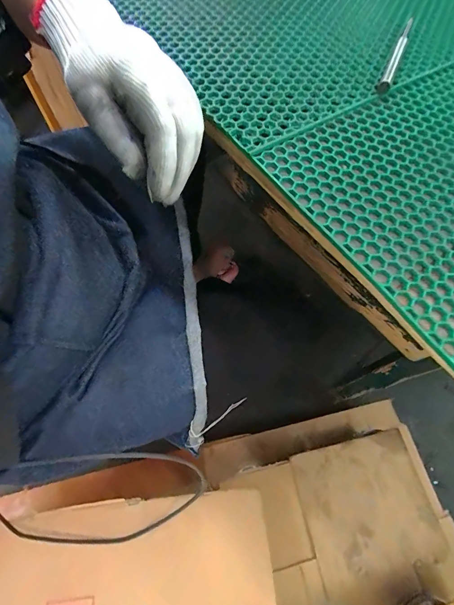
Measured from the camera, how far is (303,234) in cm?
42.1

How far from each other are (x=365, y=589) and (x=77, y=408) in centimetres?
53.8

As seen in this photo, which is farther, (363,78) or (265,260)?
(265,260)

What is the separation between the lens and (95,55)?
0.20 meters

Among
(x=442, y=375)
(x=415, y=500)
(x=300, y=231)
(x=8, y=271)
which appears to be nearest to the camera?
(x=8, y=271)

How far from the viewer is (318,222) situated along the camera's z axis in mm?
237

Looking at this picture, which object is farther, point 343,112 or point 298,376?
point 298,376

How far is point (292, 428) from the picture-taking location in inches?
27.38

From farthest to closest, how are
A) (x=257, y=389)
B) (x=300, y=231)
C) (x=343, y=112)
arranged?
(x=257, y=389)
(x=300, y=231)
(x=343, y=112)

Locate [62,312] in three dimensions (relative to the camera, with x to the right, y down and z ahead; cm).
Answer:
(-14.5, 0.9, 27.5)

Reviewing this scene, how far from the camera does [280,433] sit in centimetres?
69.2

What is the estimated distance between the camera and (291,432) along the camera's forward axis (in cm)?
69.3

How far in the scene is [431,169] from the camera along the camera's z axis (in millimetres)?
264

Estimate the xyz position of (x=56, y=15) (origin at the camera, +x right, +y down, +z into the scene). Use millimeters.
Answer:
(-115, -194, 211)

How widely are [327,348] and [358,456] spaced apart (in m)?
0.34

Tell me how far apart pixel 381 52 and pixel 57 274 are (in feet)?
1.26

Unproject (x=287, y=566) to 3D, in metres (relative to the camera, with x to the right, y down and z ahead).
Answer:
(0.099, 0.429, 0.508)

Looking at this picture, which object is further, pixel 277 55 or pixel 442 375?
pixel 442 375

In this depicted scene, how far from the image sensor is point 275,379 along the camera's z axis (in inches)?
38.35

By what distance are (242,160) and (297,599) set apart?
2.081ft

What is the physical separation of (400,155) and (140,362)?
31.8cm

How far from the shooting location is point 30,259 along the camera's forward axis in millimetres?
255

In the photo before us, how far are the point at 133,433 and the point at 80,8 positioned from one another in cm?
36.6
